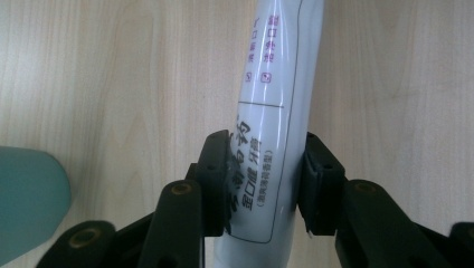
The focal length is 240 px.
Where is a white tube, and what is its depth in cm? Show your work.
Location: (268, 137)
Edge pixels: (236, 129), (304, 138)
Apparent span = sqrt((304 - 236)**2 + (138 - 129)**2) = 69 px
Physical span ~ 2.4 cm
Distance from the camera = focal length * physical span / apparent span = 240 * 2.4 / 69 = 8.3 cm
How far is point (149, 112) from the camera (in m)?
0.171
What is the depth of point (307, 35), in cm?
8.0
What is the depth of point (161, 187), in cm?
16.7
